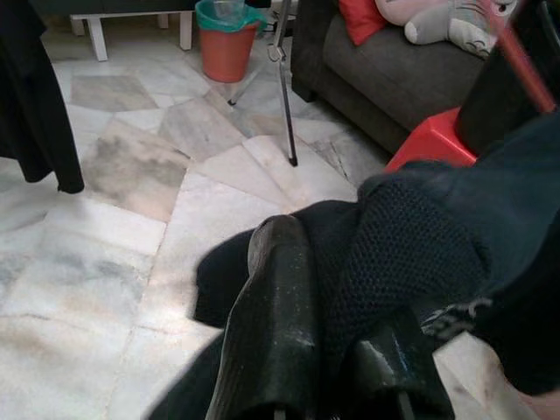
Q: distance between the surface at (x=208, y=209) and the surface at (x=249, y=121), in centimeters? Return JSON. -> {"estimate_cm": 47.9}
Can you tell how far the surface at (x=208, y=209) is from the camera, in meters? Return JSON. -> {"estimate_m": 1.021}
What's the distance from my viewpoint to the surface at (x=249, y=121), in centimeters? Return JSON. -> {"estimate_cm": 134.9}
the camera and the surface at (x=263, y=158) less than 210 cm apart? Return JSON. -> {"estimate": true}
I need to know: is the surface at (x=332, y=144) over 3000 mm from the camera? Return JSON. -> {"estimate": false}
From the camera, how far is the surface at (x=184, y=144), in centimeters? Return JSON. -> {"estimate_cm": 118.4}
